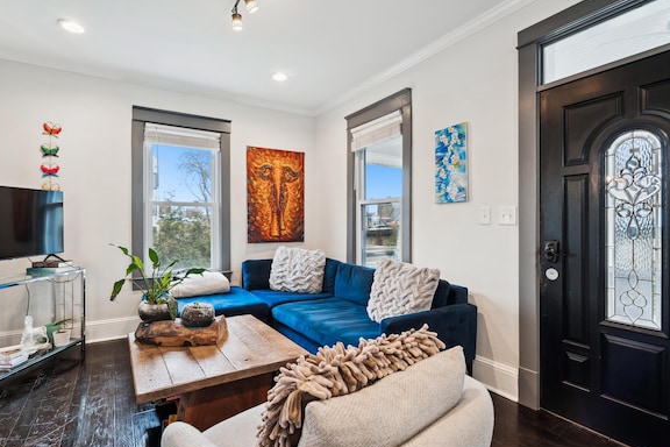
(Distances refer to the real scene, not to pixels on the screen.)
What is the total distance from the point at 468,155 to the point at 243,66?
2197 mm

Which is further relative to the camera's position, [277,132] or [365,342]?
[277,132]

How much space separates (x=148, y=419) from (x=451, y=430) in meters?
2.01

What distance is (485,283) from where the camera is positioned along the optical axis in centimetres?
256

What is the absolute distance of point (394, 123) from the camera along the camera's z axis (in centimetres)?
336

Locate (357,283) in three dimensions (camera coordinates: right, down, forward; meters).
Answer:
(0.21, 0.56, 3.29)

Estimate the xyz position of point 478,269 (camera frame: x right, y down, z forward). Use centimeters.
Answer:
(106, 34, 261)

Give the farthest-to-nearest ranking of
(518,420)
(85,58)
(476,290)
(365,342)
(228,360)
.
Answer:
(85,58) → (476,290) → (518,420) → (228,360) → (365,342)

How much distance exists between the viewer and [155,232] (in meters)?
3.67

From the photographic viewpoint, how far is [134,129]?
3512 mm

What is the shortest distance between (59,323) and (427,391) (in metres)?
3.38

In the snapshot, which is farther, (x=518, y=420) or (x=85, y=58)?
(x=85, y=58)

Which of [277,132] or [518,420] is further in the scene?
[277,132]

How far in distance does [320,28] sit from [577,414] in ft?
10.1

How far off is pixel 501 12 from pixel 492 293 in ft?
6.38

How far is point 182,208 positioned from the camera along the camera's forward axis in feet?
12.5

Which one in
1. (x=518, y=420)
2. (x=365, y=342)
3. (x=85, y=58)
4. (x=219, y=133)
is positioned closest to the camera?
(x=365, y=342)

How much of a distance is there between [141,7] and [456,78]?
235 cm

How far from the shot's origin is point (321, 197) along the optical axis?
451 centimetres

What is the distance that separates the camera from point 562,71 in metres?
2.22

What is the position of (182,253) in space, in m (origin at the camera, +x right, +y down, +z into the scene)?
(-1.68, 0.33, 3.81)

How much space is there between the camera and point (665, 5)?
1.82 metres

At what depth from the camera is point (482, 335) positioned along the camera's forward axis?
8.47 ft
